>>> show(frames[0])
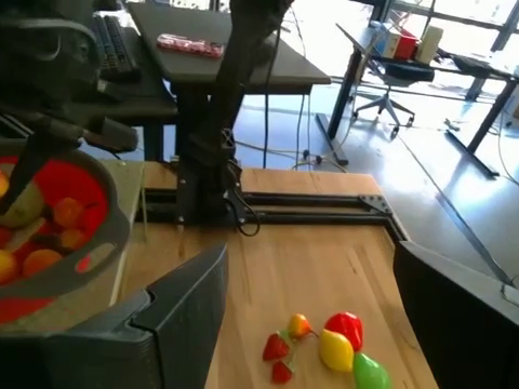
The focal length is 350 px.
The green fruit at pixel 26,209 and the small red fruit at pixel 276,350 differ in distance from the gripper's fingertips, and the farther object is the small red fruit.
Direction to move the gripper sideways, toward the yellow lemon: right.
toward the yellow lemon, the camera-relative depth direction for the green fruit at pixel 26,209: farther
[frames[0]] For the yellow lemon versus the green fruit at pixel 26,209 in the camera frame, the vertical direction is down.
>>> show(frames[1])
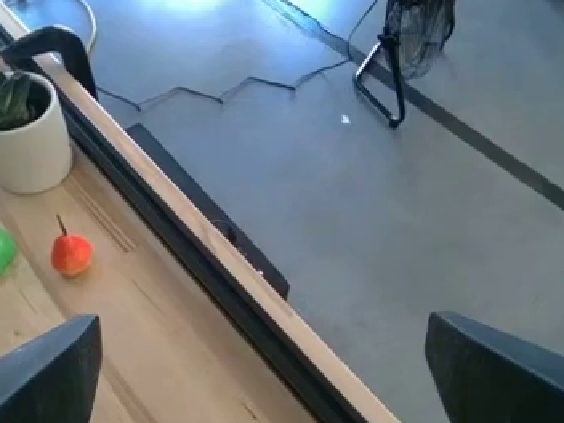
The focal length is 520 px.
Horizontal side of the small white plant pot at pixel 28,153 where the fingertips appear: right
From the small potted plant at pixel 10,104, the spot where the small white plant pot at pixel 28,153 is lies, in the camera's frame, 1.1cm right, 3.7cm down and 0.8cm forward.
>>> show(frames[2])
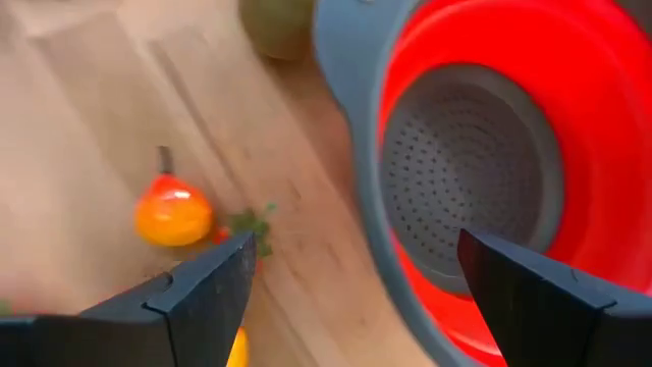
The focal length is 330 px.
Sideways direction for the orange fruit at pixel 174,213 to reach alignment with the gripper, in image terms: right.
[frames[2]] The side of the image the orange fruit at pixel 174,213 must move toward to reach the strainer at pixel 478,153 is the right.
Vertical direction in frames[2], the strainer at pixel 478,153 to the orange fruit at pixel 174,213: down.
